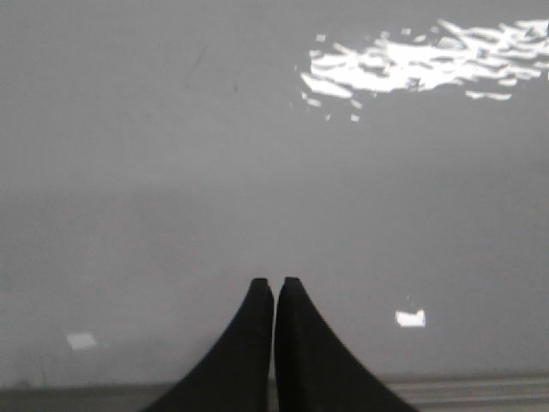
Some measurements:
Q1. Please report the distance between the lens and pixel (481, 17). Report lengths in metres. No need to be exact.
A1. about 0.18 m

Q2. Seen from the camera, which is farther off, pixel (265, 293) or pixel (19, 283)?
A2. pixel (19, 283)

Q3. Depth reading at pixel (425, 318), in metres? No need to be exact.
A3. about 0.16 m

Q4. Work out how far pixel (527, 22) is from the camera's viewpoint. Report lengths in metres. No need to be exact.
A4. about 0.18 m

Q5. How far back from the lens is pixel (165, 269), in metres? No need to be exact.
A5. about 0.17 m

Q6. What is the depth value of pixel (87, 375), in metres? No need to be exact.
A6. about 0.16 m

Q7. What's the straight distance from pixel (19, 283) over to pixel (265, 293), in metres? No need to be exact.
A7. about 0.12 m

